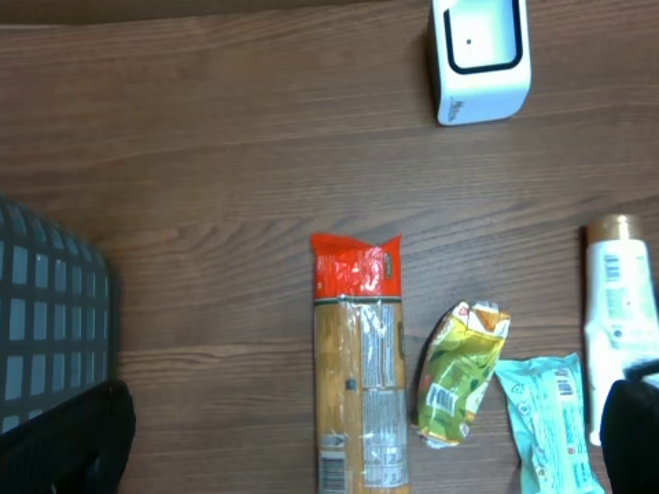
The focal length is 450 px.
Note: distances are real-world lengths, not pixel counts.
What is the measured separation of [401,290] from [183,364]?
0.23 meters

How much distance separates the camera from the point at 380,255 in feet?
1.40

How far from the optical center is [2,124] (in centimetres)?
52.4

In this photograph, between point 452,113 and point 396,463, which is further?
point 452,113

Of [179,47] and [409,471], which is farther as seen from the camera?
[179,47]

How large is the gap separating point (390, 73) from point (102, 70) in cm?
33.0

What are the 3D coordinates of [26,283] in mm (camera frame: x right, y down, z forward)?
(-205, 25, 316)

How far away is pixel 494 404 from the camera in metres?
0.42

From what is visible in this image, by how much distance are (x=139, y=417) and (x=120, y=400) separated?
40.1cm

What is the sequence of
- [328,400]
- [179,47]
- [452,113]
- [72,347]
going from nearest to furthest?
1. [72,347]
2. [328,400]
3. [452,113]
4. [179,47]

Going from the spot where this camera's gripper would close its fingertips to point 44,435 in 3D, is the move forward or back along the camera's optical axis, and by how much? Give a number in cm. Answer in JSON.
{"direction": "back", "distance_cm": 2.1}

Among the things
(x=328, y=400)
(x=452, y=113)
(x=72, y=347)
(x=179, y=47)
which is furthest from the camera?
(x=179, y=47)

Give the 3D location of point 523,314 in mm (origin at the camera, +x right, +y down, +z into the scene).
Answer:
(195, 68, 433)

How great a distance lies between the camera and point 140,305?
0.47 m

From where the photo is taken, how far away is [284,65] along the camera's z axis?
510 mm

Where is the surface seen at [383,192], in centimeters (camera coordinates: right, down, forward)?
(5.8, -5.7, 47.0)

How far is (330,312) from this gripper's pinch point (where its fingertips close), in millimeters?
325

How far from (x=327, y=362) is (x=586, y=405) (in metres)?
0.25

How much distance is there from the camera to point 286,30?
1.701 feet

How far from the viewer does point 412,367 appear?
0.43 meters

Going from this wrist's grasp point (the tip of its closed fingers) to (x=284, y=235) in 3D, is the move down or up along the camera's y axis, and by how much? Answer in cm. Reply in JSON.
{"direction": "up", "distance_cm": 4.6}

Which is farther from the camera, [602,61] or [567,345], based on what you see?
[602,61]

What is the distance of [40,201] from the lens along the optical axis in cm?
50.1

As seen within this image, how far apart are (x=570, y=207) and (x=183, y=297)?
41.2 centimetres

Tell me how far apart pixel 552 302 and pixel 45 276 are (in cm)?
44.2

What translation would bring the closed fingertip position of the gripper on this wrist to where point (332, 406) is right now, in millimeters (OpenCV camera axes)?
(-2, 111, 309)

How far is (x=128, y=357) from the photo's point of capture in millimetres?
459
